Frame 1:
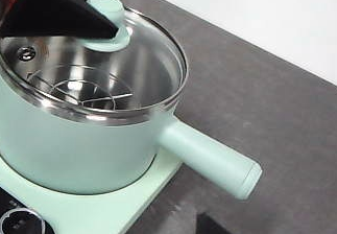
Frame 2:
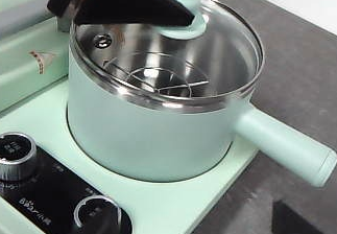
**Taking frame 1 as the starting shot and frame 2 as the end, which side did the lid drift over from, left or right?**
left

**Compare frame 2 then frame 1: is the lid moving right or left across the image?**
left

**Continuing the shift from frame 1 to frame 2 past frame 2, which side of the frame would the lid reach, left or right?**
right

